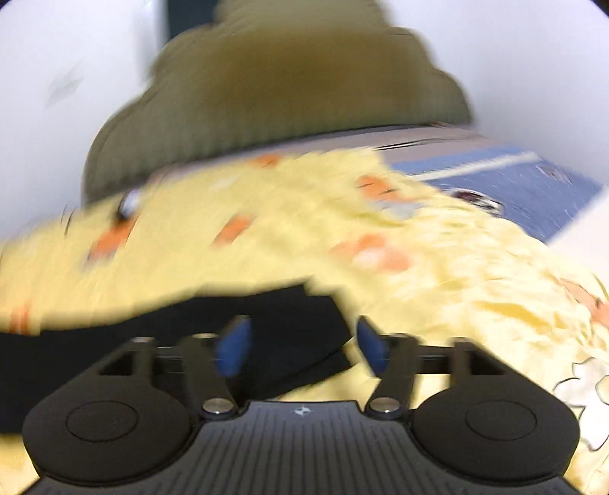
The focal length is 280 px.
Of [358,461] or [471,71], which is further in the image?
[471,71]

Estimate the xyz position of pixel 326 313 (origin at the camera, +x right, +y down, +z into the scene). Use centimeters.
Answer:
(2.0, 4.9, 24.0)

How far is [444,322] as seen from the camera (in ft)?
0.73

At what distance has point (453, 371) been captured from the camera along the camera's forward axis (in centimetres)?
6.8

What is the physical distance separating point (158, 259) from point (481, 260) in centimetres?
42.7

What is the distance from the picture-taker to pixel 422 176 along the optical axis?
0.64 meters

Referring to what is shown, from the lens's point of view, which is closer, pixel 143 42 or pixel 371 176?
pixel 371 176

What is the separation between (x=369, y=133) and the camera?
1.18 metres

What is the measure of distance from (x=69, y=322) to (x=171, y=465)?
361 millimetres

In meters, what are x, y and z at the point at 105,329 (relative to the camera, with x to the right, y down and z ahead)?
(-0.216, 0.080, 0.248)

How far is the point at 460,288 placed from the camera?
256mm

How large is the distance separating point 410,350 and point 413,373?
0.01m

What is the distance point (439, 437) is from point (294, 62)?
1302 mm

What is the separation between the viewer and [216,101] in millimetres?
989

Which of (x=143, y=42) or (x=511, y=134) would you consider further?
(x=511, y=134)

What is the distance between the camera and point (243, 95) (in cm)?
101.6

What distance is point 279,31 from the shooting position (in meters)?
0.92

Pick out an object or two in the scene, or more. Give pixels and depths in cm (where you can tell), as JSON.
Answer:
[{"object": "pants", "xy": [190, 316]}, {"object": "blue blanket", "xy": [506, 183], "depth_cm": 60.9}]
